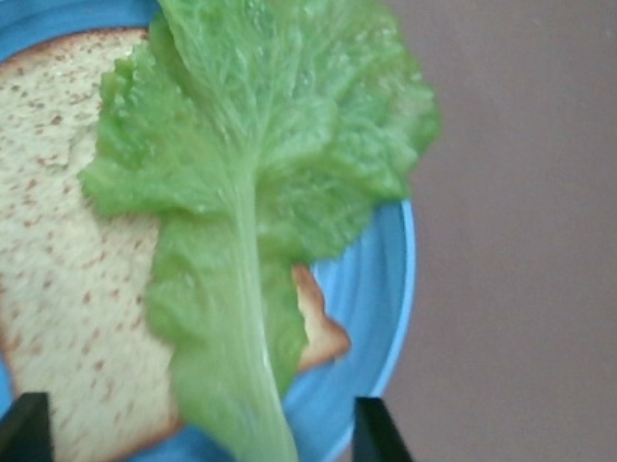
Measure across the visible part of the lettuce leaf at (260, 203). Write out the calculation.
Actual size ≈ 9.3 cm
Opposite edges: (97, 141), (354, 239)
Apparent size = √((354 − 97)² + (239 − 141)²) = 275 px
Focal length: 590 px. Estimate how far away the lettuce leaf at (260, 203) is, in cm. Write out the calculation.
Distance = focal length × actual size ÷ apparent size = 590 × 9.3 ÷ 275 = 20.0 cm
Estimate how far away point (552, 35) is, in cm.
26.2
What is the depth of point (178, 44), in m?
0.181
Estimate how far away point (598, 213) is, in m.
0.258
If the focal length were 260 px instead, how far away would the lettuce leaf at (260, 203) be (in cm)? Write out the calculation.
Distance = focal length × actual size ÷ apparent size = 260 × 9.3 ÷ 275 = 8.8 cm
